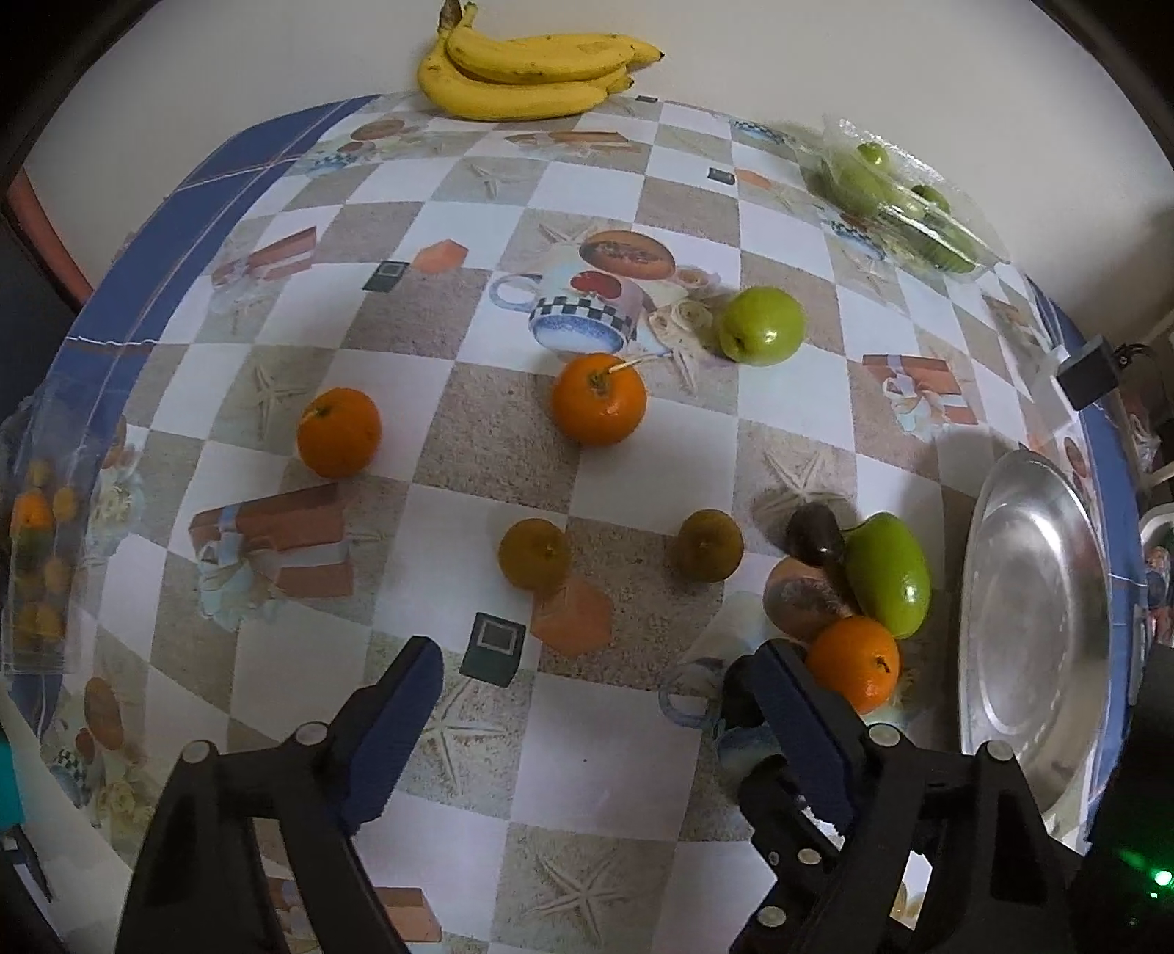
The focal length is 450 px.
Operator: Once the photo is flipped top to bottom, which side of the frame holds the green apple at pixel (764, 323), right or left?
Robot: right
Operator: Compared with the small brownish-yellow round fruit at pixel (532, 555), which side edge of the frame is the green apple at pixel (764, 323) farther from, left or right?
Robot: left
Operator: If this photo were rotated 90 degrees clockwise, would the green fruit at pixel (886, 568) end up nearer the bottom or top?
Robot: bottom
